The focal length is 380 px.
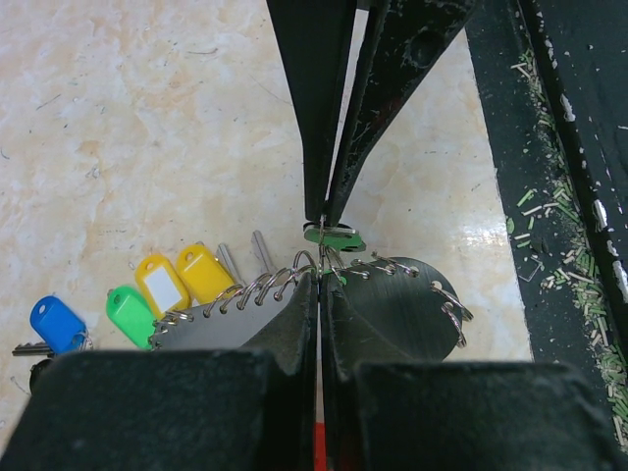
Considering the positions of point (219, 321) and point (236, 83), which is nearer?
point (219, 321)

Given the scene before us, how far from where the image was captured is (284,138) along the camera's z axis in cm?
24.7

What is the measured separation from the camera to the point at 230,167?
249mm

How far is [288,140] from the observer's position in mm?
246

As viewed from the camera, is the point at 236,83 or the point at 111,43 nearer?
the point at 236,83

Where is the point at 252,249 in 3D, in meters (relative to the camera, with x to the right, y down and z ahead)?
(-0.039, 0.008, 0.224)

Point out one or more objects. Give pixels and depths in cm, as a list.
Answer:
- black base rail [582,167]: 19.7 cm

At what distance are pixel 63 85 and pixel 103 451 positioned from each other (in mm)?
384

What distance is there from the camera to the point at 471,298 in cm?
18.7

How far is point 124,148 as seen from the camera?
27.9cm

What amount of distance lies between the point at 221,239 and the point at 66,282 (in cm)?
11.1

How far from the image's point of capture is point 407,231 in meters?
0.206

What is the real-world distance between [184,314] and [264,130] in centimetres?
13.2

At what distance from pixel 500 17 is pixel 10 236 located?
381 millimetres

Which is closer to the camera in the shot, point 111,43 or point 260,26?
point 260,26

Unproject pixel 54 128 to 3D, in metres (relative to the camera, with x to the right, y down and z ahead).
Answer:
(-0.213, -0.087, 0.305)

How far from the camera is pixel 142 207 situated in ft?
0.835

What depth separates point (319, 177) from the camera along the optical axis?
126 mm
